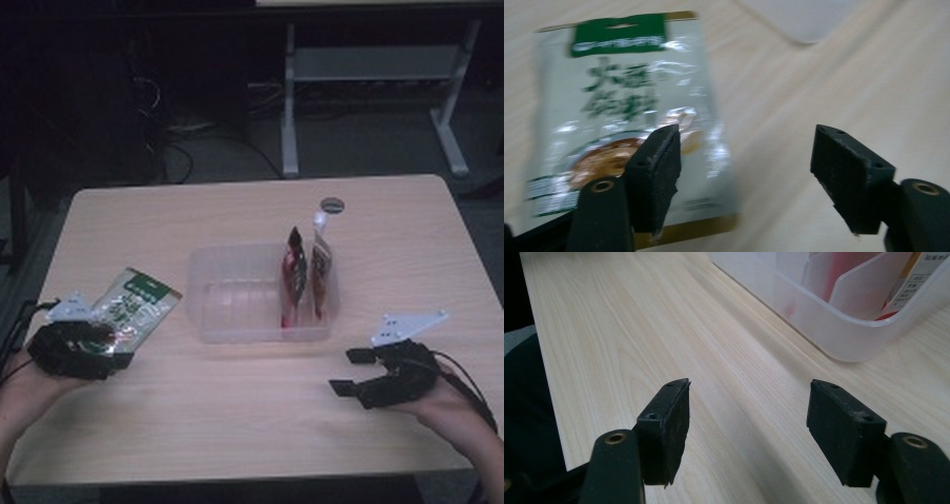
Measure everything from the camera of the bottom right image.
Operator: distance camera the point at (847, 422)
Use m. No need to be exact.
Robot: Estimated at 0.07 meters.
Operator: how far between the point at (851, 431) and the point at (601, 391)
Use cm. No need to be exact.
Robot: My estimate is 19 centimeters.
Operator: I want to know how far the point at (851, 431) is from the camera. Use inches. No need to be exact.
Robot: It's roughly 3 inches from the lens.
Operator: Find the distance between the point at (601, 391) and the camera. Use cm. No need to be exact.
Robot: Depth: 19 centimeters.
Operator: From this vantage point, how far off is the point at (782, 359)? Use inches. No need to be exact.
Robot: About 7 inches.
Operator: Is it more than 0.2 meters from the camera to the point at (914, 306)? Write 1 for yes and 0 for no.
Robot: 0
